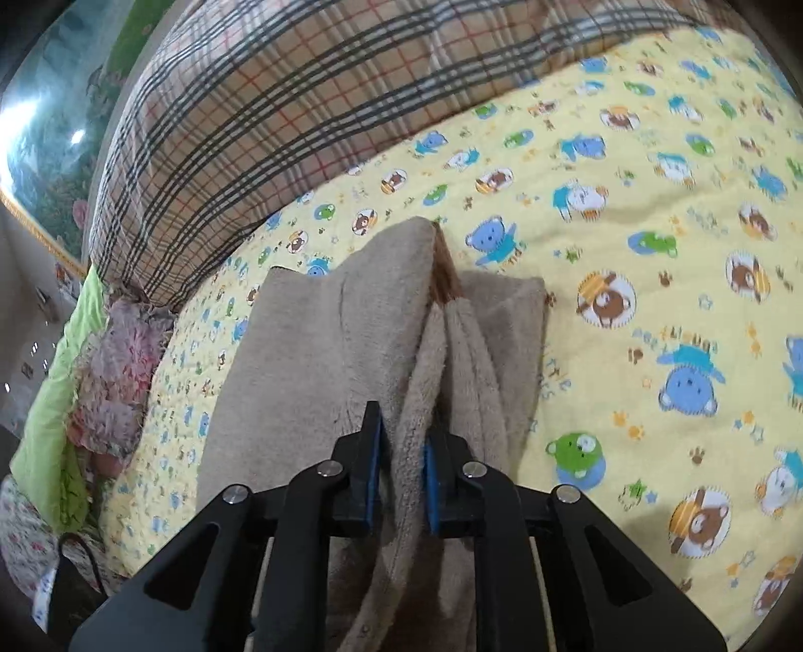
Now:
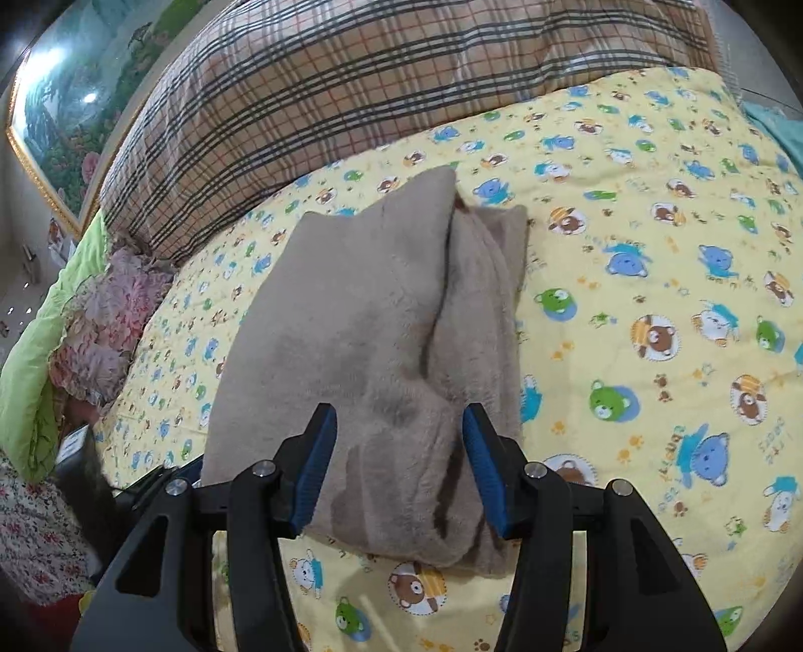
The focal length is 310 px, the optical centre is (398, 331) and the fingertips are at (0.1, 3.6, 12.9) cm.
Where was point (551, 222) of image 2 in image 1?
[581, 300]
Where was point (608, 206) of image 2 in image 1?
[666, 266]
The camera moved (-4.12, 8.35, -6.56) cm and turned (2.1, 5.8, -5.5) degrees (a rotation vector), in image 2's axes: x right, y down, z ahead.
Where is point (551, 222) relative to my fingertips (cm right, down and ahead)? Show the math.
Same point in image 1: (581, 300)
Lens distortion: too large to triangulate
Estimated depth ≈ 21.0 cm
Right of the camera ≈ 12.0 cm
Down from the camera ≈ -8.5 cm
Offset = (right, down, depth) − fingertips = (12.0, -8.5, 21.0) − (0.1, 3.6, 12.9) = (11.9, -12.1, 8.1) cm
Is that point where the fingertips would close? no
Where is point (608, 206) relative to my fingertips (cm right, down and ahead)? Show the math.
Same point in image 1: (666, 266)
Lens distortion: too large to triangulate
Estimated depth ≈ 18.9 cm
Right of the camera ≈ 16.6 cm
Down from the camera ≈ -9.9 cm
Offset = (right, down, depth) − fingertips = (16.6, -9.9, 18.9) − (0.1, 3.6, 12.9) = (16.5, -13.5, 6.0) cm
Is that point where the fingertips would close? no
